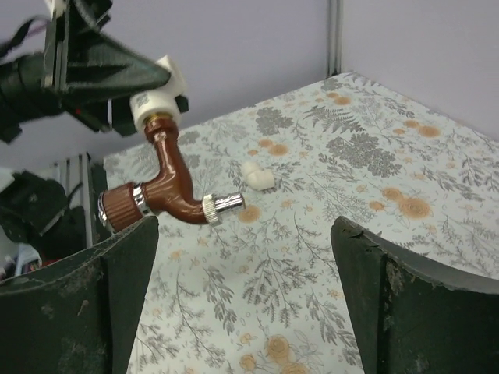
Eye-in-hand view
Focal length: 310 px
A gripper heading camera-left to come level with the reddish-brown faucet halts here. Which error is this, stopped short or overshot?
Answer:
stopped short
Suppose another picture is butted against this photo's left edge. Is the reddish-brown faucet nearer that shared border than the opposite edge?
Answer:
yes
